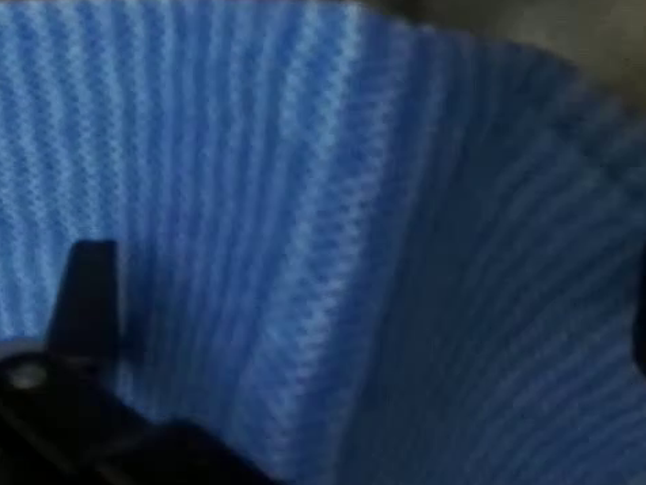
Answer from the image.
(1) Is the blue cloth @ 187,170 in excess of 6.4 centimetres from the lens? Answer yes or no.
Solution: Yes
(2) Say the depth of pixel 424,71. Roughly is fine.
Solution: Approx. 5 inches
